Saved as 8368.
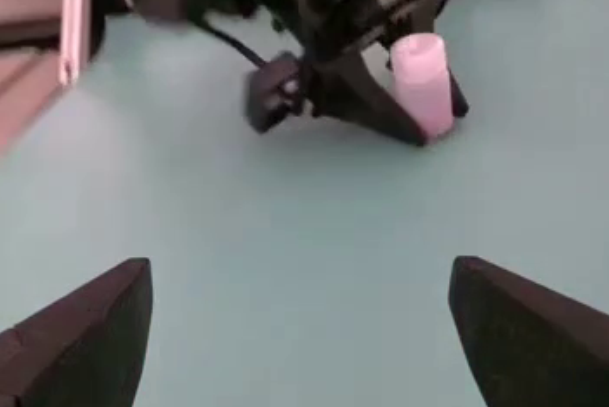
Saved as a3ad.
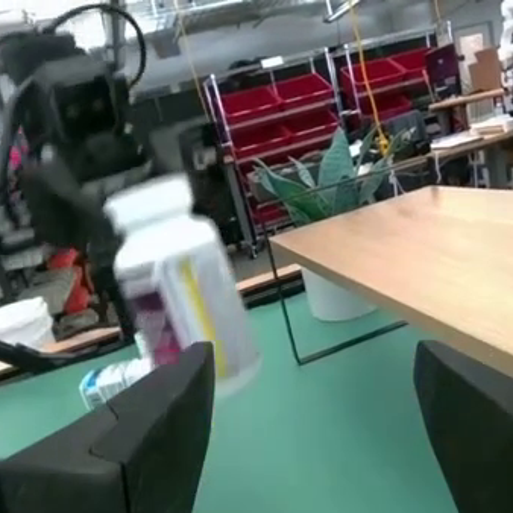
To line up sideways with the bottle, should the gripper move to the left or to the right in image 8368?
right
